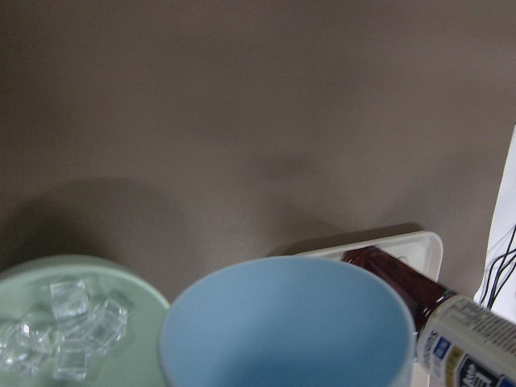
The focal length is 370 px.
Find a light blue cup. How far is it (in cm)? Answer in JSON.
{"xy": [278, 322], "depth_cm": 16.0}
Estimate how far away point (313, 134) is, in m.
0.259
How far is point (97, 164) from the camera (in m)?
0.195
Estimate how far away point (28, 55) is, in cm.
16.4
